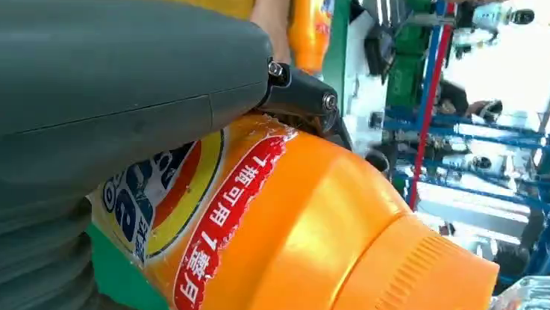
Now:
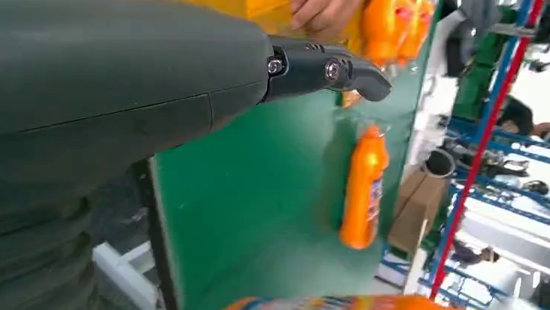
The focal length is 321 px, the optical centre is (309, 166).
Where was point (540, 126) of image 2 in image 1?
[474, 105]
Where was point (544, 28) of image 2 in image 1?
[465, 13]
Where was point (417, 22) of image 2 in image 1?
[314, 33]
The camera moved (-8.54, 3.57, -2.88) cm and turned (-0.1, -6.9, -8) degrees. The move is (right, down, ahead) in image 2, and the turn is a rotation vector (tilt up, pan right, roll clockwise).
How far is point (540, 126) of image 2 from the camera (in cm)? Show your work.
In image 1: (474, 105)
Lens distortion: small
Without the rotation = (474, 105) rotated by (0.1, 6.9, 8) degrees = (534, 128)
Shift in x = 534 - 540 = -6 px, too small to triangulate
Depth by eye ≈ 263.4 cm
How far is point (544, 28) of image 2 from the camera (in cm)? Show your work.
In image 1: (465, 13)
Lens distortion: small
Without the rotation = (465, 13) rotated by (0.1, 6.9, 8) degrees = (538, 29)
Shift in x = 538 - 544 = -6 px, too small to triangulate
Depth by eye ≈ 338.8 cm
